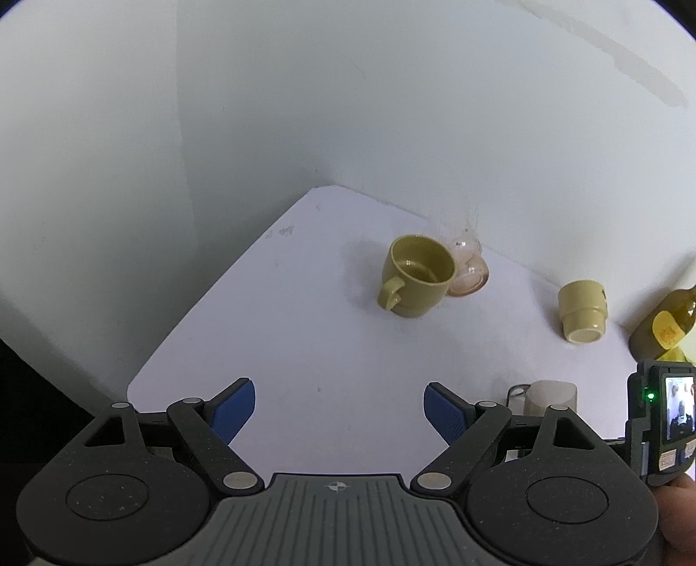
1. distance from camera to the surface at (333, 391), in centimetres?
34.6
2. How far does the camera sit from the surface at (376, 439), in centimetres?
31.8
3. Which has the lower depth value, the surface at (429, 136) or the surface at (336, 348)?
surface at (336, 348)
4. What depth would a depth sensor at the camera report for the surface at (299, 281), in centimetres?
43.7
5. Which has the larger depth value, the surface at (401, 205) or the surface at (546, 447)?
surface at (401, 205)
